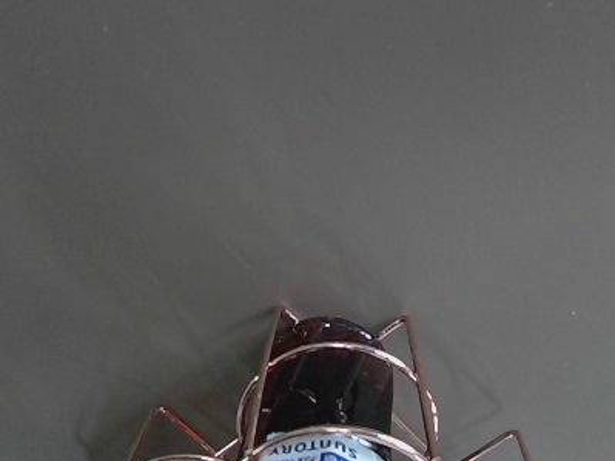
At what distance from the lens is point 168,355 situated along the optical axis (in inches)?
14.13

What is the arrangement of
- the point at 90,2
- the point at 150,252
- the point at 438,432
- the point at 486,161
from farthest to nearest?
the point at 438,432 > the point at 150,252 > the point at 486,161 > the point at 90,2

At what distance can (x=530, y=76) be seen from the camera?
283mm

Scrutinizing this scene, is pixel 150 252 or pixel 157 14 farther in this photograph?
pixel 150 252

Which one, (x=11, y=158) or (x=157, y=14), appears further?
(x=11, y=158)

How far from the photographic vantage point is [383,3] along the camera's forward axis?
27.4 cm

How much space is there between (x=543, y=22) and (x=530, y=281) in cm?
11.6

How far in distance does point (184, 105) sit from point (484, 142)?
124 millimetres

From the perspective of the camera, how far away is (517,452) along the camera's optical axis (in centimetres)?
37.7

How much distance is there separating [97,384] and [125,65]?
0.17 meters

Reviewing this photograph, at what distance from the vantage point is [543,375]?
13.85 inches

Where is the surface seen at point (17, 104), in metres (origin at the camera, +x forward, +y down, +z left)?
(0.301, -0.052, 0.119)

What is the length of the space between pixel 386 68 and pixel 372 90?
10 millimetres

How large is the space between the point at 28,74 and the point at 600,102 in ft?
0.75

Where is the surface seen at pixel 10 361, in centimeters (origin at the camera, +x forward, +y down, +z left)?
(36.7, 6.8, 15.3)

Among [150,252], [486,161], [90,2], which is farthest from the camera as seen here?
[150,252]

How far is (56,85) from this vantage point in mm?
296

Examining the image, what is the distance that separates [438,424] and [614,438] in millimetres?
94

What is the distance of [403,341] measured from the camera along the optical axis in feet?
1.14

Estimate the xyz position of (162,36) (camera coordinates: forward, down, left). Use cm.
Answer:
(28.4, -7.5, 5.6)

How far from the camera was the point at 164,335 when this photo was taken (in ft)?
1.16

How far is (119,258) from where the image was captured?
333 millimetres

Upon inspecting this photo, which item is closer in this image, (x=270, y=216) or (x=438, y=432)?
(x=270, y=216)
